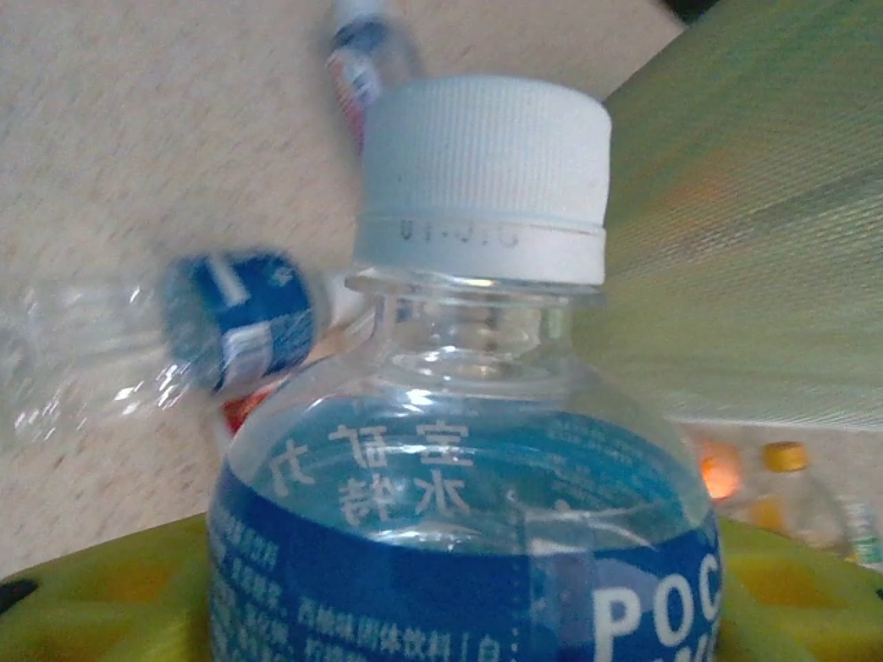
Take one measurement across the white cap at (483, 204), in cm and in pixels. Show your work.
Physical span ~ 2.7 cm
Edge pixels: (478, 278), (493, 76)
Apparent span = sqrt((493 - 478)**2 + (278 - 76)**2) = 203 px
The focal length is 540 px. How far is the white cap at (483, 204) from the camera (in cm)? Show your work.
Depth = focal length * physical span / apparent span = 540 * 2.7 / 203 = 7.2 cm
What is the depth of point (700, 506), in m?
0.064
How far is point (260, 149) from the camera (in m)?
0.301
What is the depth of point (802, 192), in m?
0.206
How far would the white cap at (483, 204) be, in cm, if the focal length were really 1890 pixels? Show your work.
Depth = focal length * physical span / apparent span = 1890 * 2.7 / 203 = 25.1 cm
